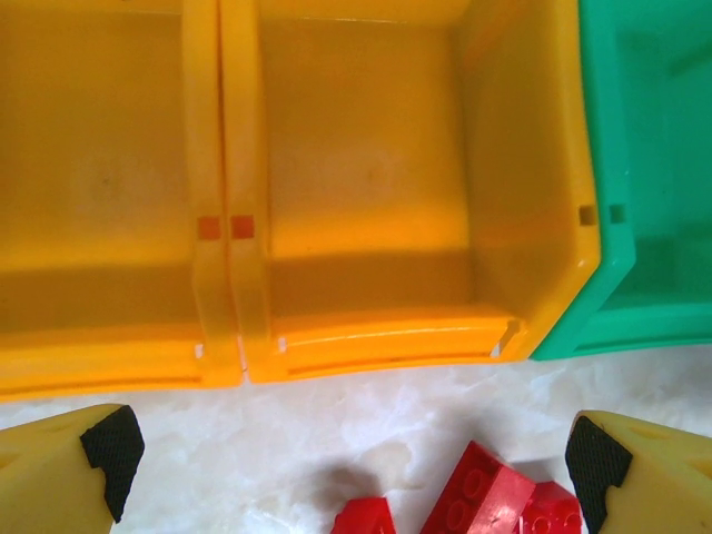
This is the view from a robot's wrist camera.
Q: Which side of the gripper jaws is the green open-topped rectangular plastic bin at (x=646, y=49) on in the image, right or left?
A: Right
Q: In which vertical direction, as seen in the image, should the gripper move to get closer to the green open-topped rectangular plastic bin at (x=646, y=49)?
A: Up
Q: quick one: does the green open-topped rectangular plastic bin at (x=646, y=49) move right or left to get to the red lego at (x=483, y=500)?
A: Left
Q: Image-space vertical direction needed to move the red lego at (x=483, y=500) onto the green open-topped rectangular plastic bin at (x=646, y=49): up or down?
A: Up
